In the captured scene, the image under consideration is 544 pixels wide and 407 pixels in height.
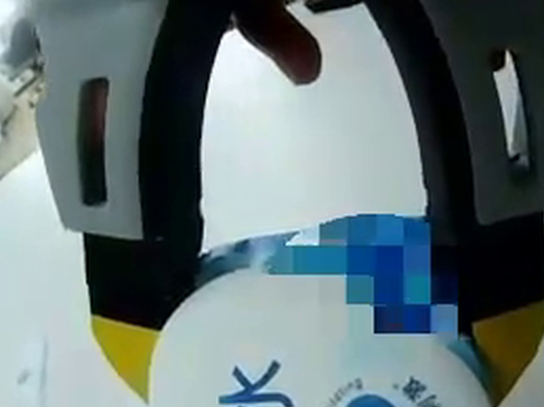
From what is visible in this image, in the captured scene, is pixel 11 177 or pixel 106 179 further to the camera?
pixel 11 177

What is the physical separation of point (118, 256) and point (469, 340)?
80 millimetres

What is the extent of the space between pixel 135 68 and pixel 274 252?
4.9 cm

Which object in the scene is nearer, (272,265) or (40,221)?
(272,265)

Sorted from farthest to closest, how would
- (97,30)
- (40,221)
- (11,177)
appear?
1. (11,177)
2. (40,221)
3. (97,30)

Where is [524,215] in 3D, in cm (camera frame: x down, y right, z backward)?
(0.1, 4.8, -7.7)

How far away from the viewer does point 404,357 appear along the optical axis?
8.1 cm

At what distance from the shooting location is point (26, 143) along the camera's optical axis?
318.8 centimetres

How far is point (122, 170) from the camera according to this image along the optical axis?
0.277ft

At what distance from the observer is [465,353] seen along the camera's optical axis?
0.085 meters

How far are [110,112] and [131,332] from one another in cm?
5.2

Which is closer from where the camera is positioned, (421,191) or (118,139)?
(118,139)

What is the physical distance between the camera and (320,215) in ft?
1.124

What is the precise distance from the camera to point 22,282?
0.492 meters

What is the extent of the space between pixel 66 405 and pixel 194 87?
14.06 inches

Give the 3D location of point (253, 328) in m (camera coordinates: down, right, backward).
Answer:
(0.026, -0.004, -0.091)

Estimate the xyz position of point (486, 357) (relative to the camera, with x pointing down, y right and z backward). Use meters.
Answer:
(0.034, 0.049, -0.090)

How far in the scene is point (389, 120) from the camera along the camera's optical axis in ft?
1.247

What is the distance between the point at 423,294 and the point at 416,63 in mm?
46

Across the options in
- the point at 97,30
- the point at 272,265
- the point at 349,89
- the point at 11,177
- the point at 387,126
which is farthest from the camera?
the point at 11,177

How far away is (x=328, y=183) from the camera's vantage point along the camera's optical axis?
1.184ft

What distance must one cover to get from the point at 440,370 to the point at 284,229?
27.2 cm

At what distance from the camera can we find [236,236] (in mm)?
367
